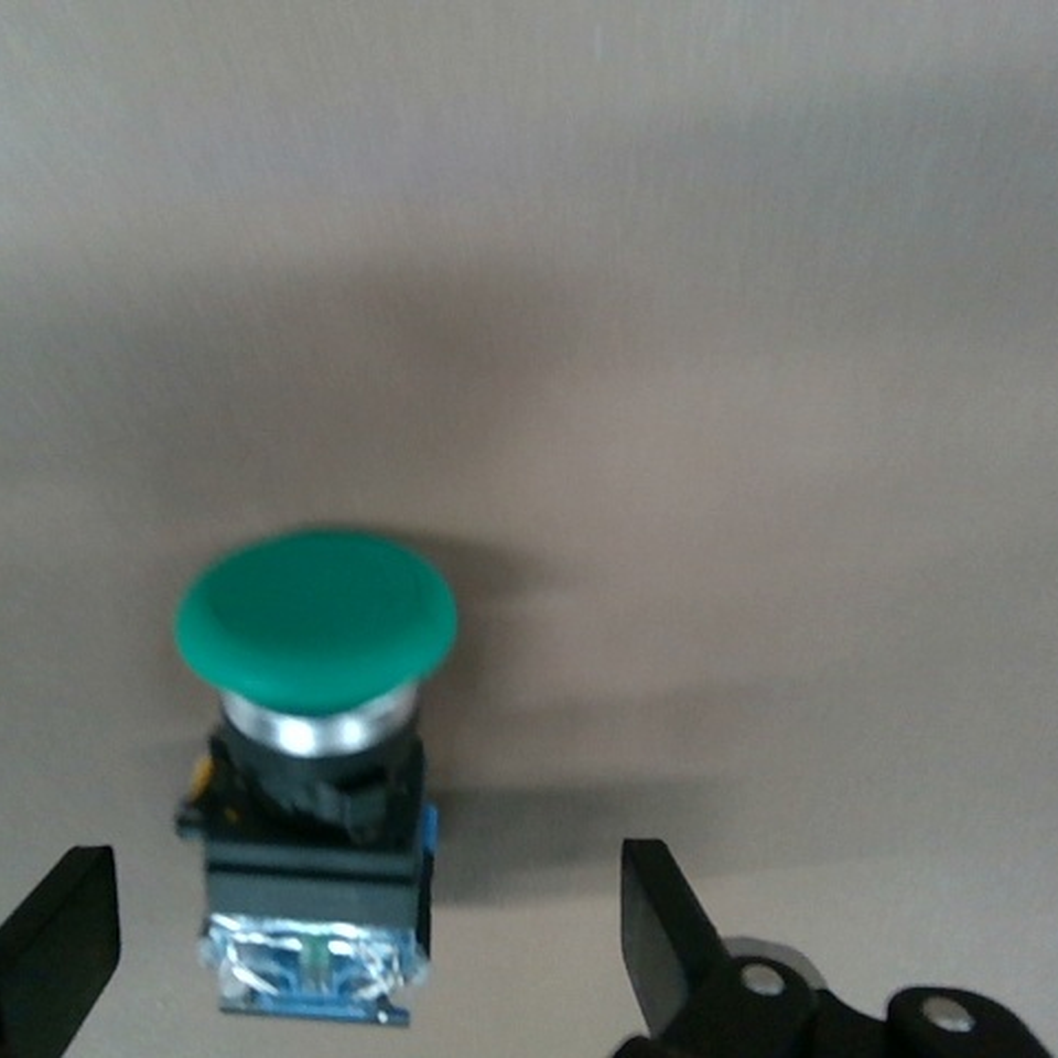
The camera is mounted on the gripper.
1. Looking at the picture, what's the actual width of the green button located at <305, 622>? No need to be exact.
Approx. 4 centimetres
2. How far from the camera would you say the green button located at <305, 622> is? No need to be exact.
Approx. 12 centimetres
